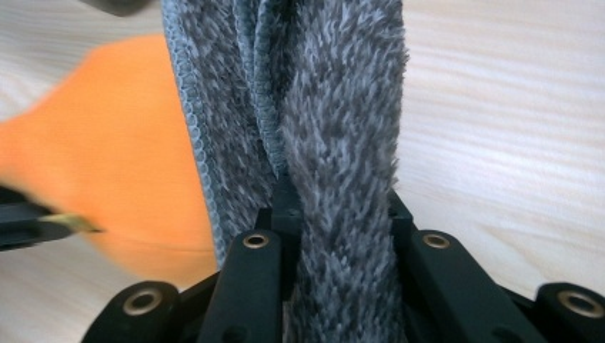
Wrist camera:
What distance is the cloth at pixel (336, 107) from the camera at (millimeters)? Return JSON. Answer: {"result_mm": 73}
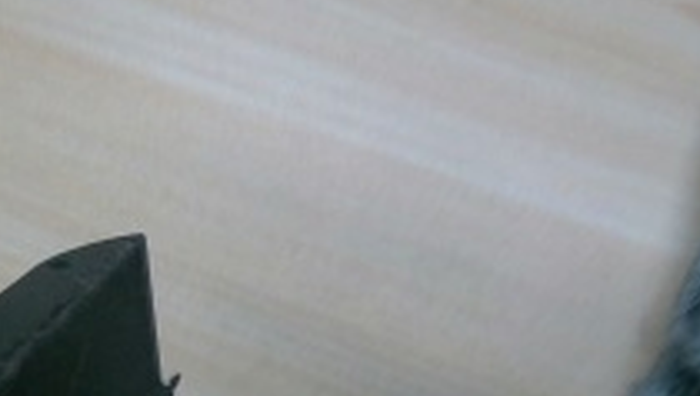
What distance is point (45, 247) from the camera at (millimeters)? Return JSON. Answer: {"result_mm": 164}
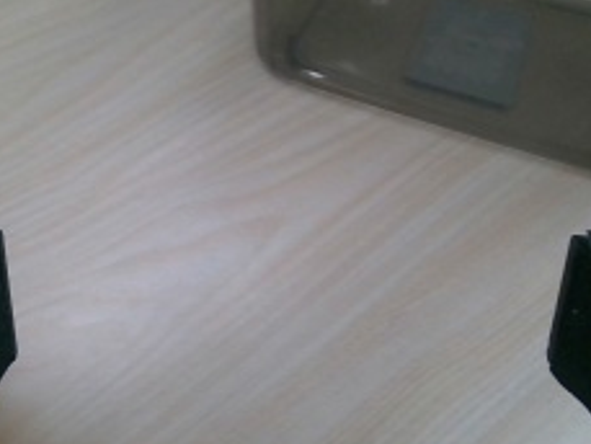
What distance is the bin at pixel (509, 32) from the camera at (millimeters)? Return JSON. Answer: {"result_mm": 305}
